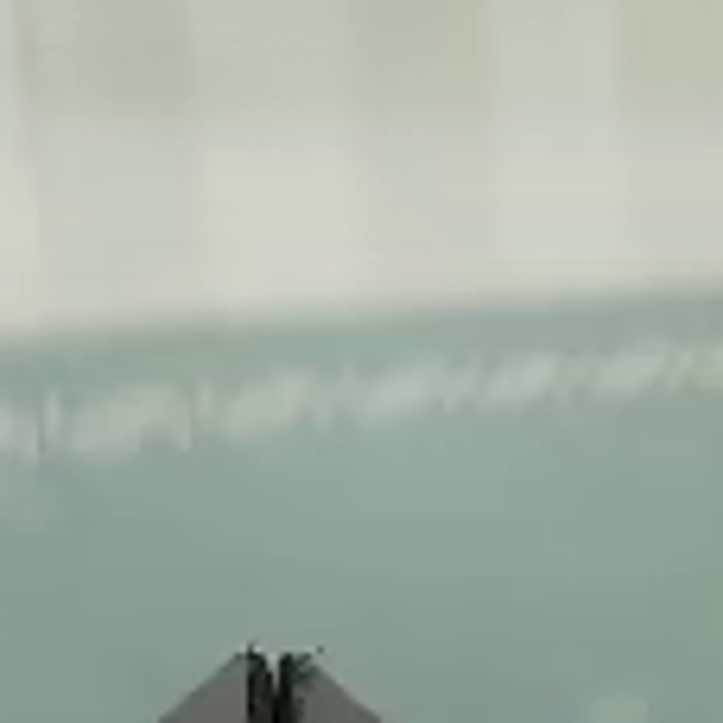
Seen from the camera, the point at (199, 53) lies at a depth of 0.33 meters.
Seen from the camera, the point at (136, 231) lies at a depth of 0.32 meters.
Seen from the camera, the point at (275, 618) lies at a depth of 0.33 meters.
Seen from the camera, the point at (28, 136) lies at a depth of 0.31 meters.
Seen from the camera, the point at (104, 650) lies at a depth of 0.31 meters.
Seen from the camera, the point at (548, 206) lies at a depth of 0.38 meters.
